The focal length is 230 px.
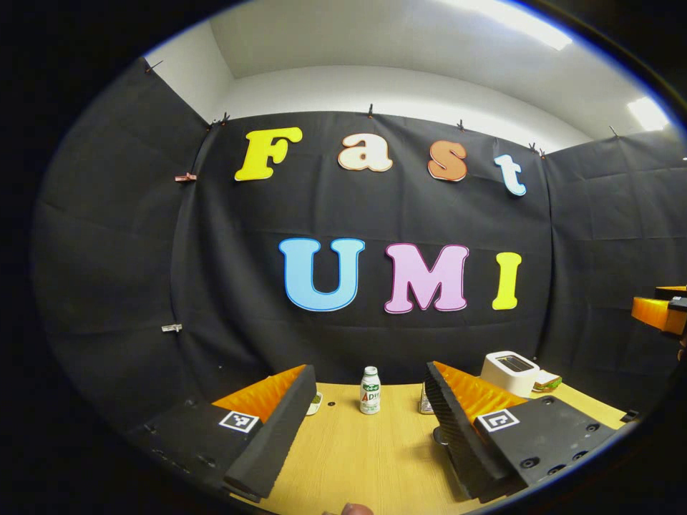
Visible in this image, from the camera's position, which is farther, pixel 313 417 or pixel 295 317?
pixel 295 317

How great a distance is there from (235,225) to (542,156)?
1864 mm

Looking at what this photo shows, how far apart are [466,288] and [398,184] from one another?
1.933 feet

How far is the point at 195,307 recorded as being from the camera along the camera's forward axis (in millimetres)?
831

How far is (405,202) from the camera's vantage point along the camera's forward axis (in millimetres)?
921

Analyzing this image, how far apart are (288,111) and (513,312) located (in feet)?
5.414

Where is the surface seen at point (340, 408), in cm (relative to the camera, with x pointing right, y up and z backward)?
(-2.6, -56.1, -60.5)

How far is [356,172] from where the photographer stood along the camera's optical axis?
93.8 cm

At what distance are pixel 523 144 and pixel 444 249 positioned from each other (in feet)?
3.720

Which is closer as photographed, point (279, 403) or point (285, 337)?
point (279, 403)

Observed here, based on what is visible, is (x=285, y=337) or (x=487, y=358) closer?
(x=487, y=358)

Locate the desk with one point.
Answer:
(367, 458)

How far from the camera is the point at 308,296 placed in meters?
0.877

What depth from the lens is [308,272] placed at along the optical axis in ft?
2.912

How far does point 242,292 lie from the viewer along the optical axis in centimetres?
86.3

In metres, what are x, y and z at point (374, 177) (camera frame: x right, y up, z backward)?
(0.129, 0.398, -0.935)

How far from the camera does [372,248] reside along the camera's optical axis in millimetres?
902

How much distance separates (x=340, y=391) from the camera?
72.4cm
